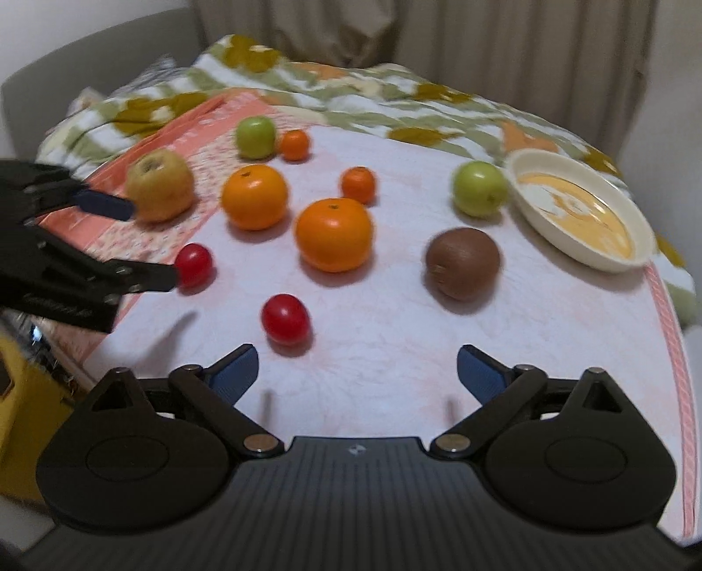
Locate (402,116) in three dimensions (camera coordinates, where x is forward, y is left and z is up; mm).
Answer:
(899, -142, 461)

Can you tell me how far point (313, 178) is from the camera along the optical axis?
1.065 feet

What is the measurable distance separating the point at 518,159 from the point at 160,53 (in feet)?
5.218

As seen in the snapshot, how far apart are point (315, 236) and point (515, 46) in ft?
4.554

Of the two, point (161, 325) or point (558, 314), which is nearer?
point (161, 325)

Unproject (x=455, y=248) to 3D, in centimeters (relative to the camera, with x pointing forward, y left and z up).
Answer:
(21.3, -6.7, 1.5)

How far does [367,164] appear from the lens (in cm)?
34.9

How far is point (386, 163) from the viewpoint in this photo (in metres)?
0.352

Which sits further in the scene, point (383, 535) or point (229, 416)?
point (229, 416)

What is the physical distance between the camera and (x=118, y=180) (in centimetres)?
30.0

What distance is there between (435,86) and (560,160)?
95.6cm

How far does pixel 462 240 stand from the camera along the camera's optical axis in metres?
0.215

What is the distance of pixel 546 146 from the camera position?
809mm

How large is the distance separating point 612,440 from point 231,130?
0.486 metres

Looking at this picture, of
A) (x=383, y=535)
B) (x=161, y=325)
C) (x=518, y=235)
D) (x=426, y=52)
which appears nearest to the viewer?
(x=383, y=535)

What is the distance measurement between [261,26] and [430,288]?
1.609m

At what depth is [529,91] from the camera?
1.134 metres

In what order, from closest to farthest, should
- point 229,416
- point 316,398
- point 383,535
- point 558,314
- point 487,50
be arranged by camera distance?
point 383,535 < point 229,416 < point 316,398 < point 558,314 < point 487,50

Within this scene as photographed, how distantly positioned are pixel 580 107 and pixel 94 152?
1860mm

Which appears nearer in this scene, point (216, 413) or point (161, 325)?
point (216, 413)

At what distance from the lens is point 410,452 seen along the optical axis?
0.178ft

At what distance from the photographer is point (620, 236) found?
0.292 metres

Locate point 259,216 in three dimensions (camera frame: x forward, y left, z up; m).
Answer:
(0.246, 0.075, 0.042)
